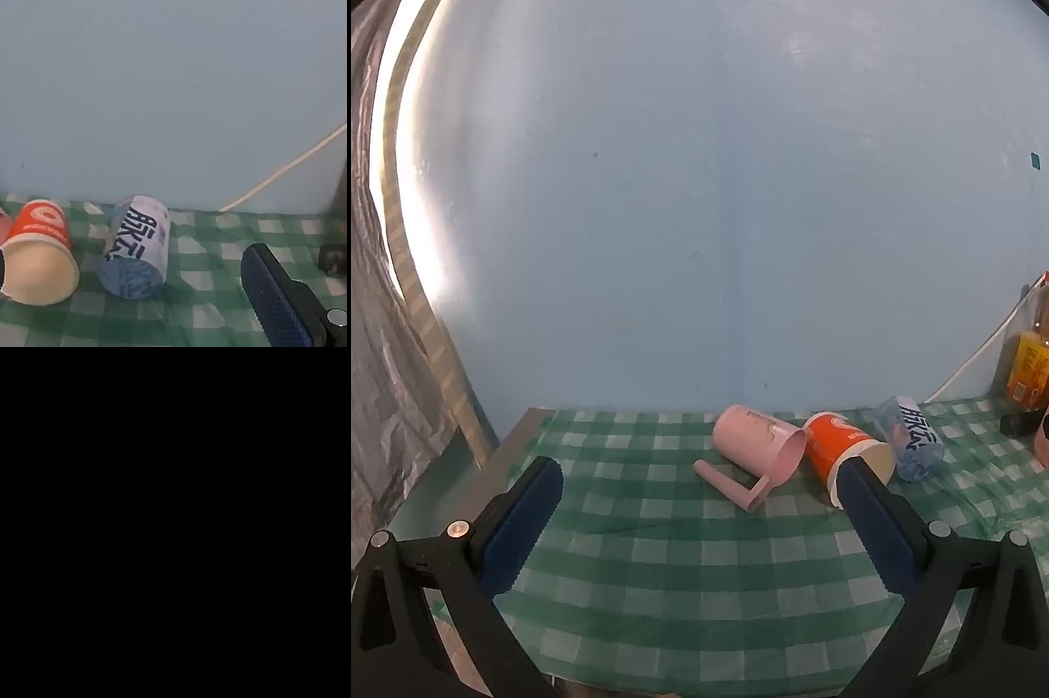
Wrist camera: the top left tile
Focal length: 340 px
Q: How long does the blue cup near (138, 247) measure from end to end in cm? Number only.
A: 11.7
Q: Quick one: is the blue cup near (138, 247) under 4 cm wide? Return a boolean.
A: False
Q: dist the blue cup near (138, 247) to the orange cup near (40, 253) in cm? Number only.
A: 9.5
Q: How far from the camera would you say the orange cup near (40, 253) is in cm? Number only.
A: 30.7
